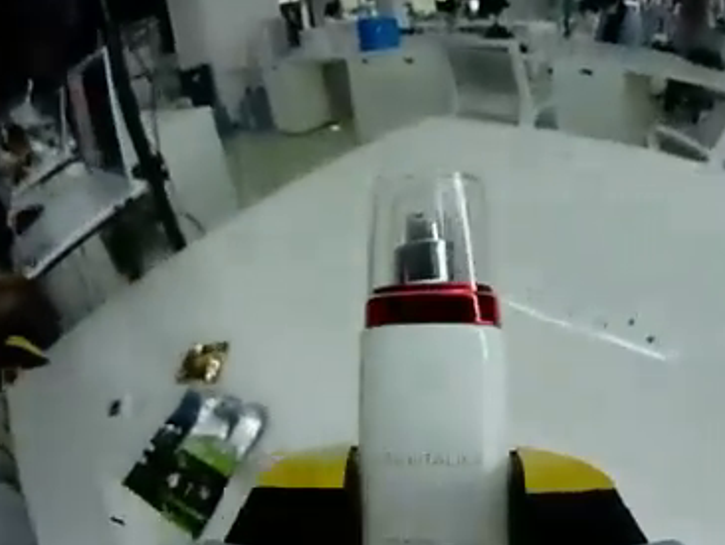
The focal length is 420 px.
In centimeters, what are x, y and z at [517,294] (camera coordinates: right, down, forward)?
(17.8, 2.6, 46.0)

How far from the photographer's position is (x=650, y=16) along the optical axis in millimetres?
2490

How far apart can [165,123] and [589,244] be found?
6.760 feet

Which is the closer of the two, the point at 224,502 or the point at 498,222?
the point at 224,502

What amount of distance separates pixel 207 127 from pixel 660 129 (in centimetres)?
213.5

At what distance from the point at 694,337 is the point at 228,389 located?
0.50 metres

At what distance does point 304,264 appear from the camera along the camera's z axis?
0.60 meters

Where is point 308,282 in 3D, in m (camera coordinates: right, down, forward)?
(-0.074, 0.013, 0.562)

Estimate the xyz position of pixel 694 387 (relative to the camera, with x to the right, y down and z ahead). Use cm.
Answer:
(30.6, 11.3, 29.3)

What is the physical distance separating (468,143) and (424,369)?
0.88 m

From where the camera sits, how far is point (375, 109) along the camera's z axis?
9.492ft

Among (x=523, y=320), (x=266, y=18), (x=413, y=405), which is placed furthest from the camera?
(x=266, y=18)

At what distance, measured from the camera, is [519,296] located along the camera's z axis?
0.45 meters

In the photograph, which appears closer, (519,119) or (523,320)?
(523,320)

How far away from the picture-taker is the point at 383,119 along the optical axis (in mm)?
2897

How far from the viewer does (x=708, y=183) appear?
0.58 m

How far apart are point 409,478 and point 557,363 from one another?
0.33 metres

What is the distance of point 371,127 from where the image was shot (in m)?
3.01

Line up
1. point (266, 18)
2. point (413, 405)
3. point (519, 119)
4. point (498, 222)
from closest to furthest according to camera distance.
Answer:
point (413, 405) < point (498, 222) < point (519, 119) < point (266, 18)

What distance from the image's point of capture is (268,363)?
0.45 metres

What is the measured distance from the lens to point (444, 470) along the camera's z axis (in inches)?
3.47

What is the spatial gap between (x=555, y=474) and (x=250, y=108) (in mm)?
4614

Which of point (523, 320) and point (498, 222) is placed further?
point (498, 222)
